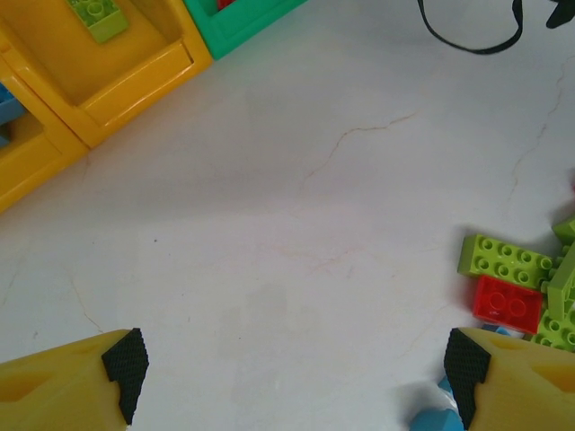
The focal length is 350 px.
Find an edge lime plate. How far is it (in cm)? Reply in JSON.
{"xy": [502, 261], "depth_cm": 27.4}
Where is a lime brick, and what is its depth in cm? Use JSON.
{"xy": [98, 14], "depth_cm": 29.3}
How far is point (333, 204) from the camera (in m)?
0.296
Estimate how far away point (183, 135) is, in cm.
30.2
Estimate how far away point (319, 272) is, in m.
0.283
